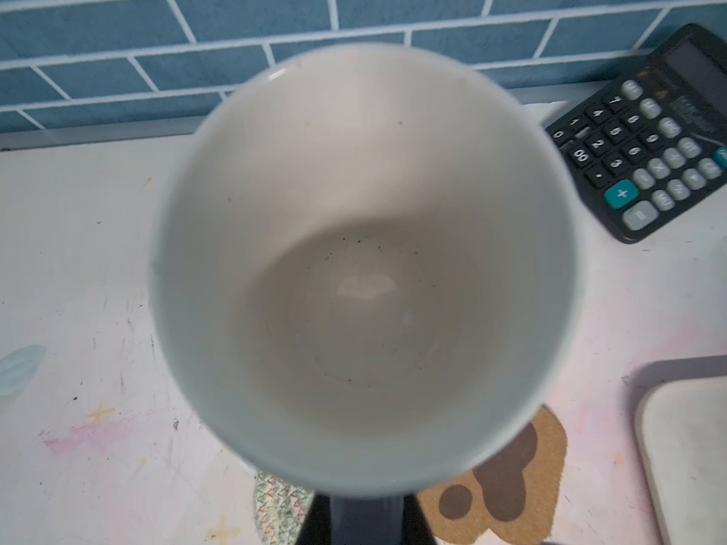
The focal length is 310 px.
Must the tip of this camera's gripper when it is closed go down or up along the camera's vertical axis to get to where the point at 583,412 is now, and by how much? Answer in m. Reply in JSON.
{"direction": "down", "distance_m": 0.043}

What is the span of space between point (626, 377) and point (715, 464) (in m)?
0.08

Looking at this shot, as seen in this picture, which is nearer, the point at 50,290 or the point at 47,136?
the point at 50,290

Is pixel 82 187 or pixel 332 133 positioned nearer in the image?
pixel 332 133

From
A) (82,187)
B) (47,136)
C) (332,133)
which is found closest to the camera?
(332,133)

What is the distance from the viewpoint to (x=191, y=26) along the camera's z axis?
0.864 ft

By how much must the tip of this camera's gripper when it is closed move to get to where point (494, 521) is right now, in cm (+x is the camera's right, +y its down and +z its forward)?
(9.5, 10.8, 11.7)

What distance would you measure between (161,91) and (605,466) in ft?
1.62

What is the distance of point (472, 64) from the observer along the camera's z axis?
308 mm

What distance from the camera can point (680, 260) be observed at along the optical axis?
26.1cm

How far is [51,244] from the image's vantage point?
290mm

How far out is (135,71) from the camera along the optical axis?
295 mm

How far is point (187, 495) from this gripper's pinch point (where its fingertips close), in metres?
0.21

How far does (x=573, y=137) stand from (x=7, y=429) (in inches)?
20.87

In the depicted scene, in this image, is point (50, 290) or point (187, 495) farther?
point (50, 290)

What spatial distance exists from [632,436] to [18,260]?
544 mm

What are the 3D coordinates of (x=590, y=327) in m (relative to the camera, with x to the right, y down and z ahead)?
(0.185, 0.043, 0.247)

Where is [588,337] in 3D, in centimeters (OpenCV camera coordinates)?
(18.2, 5.0, 24.5)

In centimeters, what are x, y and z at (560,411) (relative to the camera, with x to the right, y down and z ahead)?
(15.2, 10.1, 23.0)

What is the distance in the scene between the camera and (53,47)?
27.2 centimetres

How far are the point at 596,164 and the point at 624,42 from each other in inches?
4.75

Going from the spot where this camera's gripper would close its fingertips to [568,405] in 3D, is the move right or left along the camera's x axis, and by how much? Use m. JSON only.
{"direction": "right", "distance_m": 0.160}

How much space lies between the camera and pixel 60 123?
34.3cm

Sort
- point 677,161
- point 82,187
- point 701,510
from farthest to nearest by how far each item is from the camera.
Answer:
point 82,187
point 677,161
point 701,510

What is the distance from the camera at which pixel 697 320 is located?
24.6 centimetres

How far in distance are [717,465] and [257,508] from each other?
33.8cm

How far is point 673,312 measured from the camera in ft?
0.82
